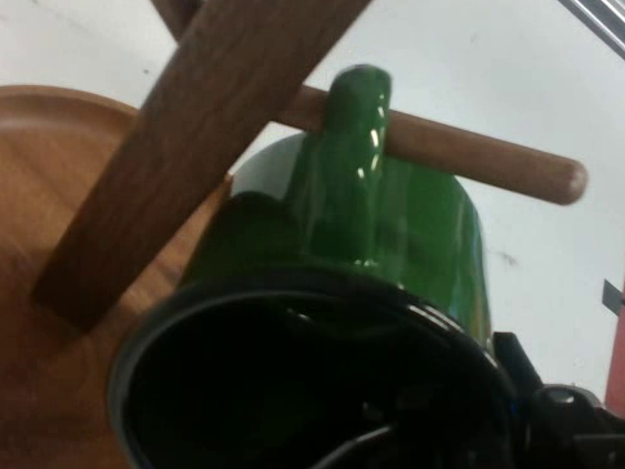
Operator: How far off is the trunk near (x=232, y=93) from whoever took this picture? A rough figure will do. Answer in a sentence.
Robot: The estimated depth of the trunk near (x=232, y=93) from the camera is 15 cm.
Operator: Is pixel (x=487, y=220) farther from the camera than pixel (x=77, y=366)? (yes/no)
Robot: Yes
Operator: How far off is pixel (x=464, y=155) from whoever took this picture? A rough figure will do. Answer in a sentence.
Robot: The camera is separated from pixel (x=464, y=155) by 15 cm.
Operator: Estimate the true distance between the trunk near (x=232, y=93) and pixel (x=18, y=414). A rough figure will do. Answer in a sentence.
Robot: The vector from the trunk near (x=232, y=93) to pixel (x=18, y=414) has a length of 13 cm.
Operator: Judging by depth only, is pixel (x=491, y=133) nearer to the viewer than pixel (x=18, y=414)? (yes/no)
Robot: No
